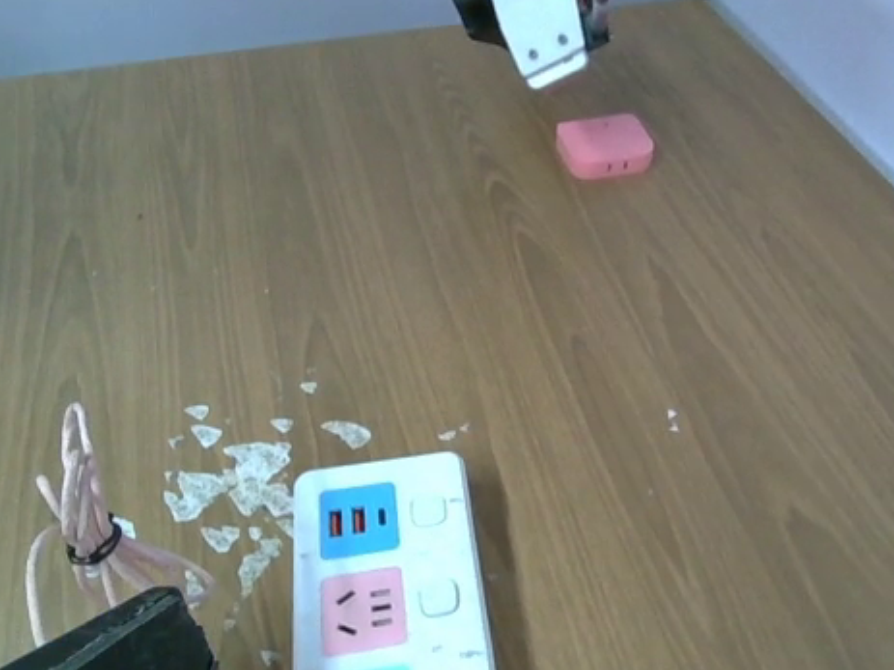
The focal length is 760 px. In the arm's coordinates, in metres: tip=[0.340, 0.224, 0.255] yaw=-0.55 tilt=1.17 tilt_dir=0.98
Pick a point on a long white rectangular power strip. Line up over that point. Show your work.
Long white rectangular power strip: pixel (394, 665)
Spot straight below the gripper: below the image
Offset right in the image ~ -0.048 m
Offset up in the image ~ 0.067 m
Image right, in the arm's axes = (cos(yaw), sin(yaw)) = (cos(-0.55), sin(-0.55)) = (0.853, -0.523)
Image up, in the arm's axes = (-sin(yaw), cos(yaw)) = (0.523, 0.853)
Move = offset right * image right + offset up * image up = -0.048 * (0.853, -0.523) + 0.067 * (0.523, 0.853) = (-0.006, 0.082) m
Target = tip + move = (0.340, 0.224) + (-0.006, 0.082) = (0.334, 0.306) m
Distance to move = sqrt((-0.006)**2 + 0.082**2) = 0.082 m
Lined up already (within 0.02 m)? 0.082 >= 0.02, so no
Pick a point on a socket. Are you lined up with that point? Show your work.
Socket: pixel (360, 605)
Spot straight below the gripper: below the image
Offset right in the image ~ -0.066 m
Offset up in the image ~ 0.091 m
Image right, in the arm's axes = (cos(yaw), sin(yaw)) = (cos(-0.55), sin(-0.55)) = (0.853, -0.523)
Image up, in the arm's axes = (-sin(yaw), cos(yaw)) = (0.523, 0.853)
Move = offset right * image right + offset up * image up = -0.066 * (0.853, -0.523) + 0.091 * (0.523, 0.853) = (-0.009, 0.112) m
Target = tip + move = (0.340, 0.224) + (-0.009, 0.112) = (0.331, 0.336) m
Distance to move = sqrt((-0.009)**2 + 0.112**2) = 0.112 m
Lined up (within 0.02 m)? 0.112 >= 0.02, so no
